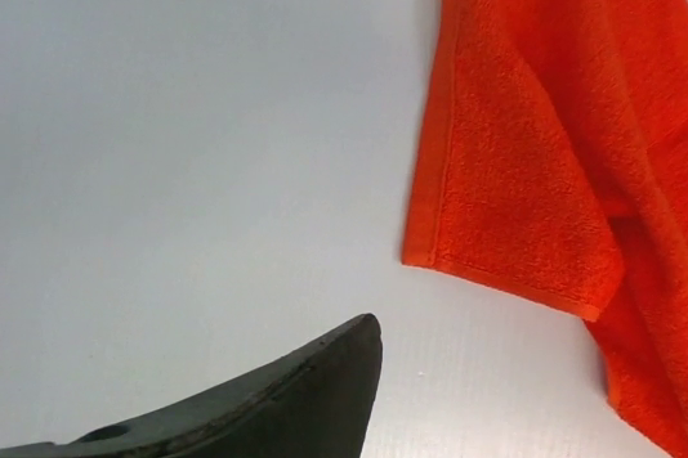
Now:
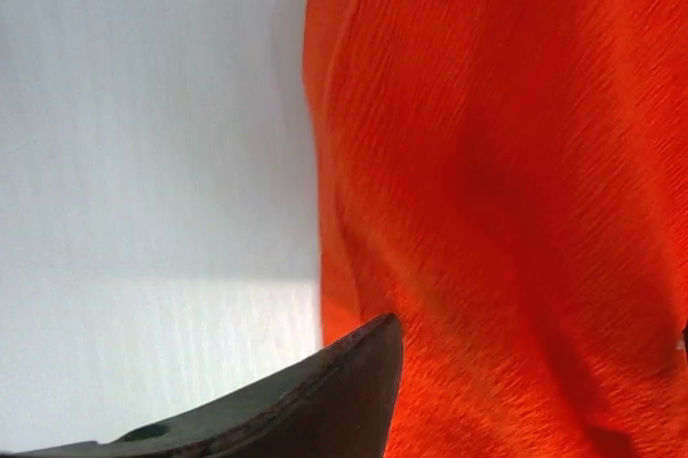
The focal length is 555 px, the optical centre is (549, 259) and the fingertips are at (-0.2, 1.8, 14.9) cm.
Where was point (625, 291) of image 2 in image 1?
[622, 132]
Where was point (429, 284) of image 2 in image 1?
[505, 96]
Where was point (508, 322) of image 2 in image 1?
[558, 132]
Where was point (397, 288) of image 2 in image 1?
[483, 104]
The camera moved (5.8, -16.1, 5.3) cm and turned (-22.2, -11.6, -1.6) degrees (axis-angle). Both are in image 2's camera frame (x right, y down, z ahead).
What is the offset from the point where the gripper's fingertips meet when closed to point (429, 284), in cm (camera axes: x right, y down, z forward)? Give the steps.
Same point in image 1: (505, 96)
Lens distortion: small
With the camera's turn undone = (505, 96) rotated by (22.2, 11.6, 1.6) degrees = (631, -186)
Disparity in y = -186 - 284 = -470 px
Pixels from centre = -186 - 259 = -445 px
Depth = (focal length * move down - pixels from centre * move ahead) / disparity = (555 * (-16.1) - (-445) * 5.3) / (-470) = (-8935.5 - (-2358.5)) / (-470) = -6577 / (-470) = 14.0 cm
Right of the camera = (x - centre x) * depth / focal length = (429 - 549) * 14.0 / 555 = -3.0 cm
Down from the camera = (y - centre y) * depth / focal length = (284 - 259) * 14.0 / 555 = 0.6 cm
From the fingertips = (right, down, depth) - fingertips = (-3.0, 0.6, 14.0) - (-0.2, 1.8, 14.9) = (-2.8, -1.2, -0.9) cm
If I closed now, would that point be between the fingertips? maybe
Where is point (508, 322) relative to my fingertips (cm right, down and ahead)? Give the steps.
Same point in image 1: (558, 132)
Lens distortion: small
With the camera's turn undone = (558, 132) rotated by (22.2, 11.6, 1.6) degrees = (695, -137)
Disparity in y = -137 - 322 = -459 px
Pixels from centre = -137 - 259 = -396 px
Depth = (focal length * move down - pixels from centre * move ahead) / disparity = (555 * (-16.1) - (-396) * 5.3) / (-459) = (-8935.5 - (-2098.8)) / (-459) = -6836.7 / (-459) = 14.9 cm
Right of the camera = (x - centre x) * depth / focal length = (508 - 549) * 14.9 / 555 = -1.1 cm
Down from the camera = (y - centre y) * depth / focal length = (322 - 259) * 14.9 / 555 = 1.7 cm
From the fingertips = (right, down, depth) - fingertips = (-1.1, 1.7, 14.9) - (-0.2, 1.8, 14.9) = (-0.9, -0.1, 0.0) cm
If I closed now, would that point be between the fingertips? yes
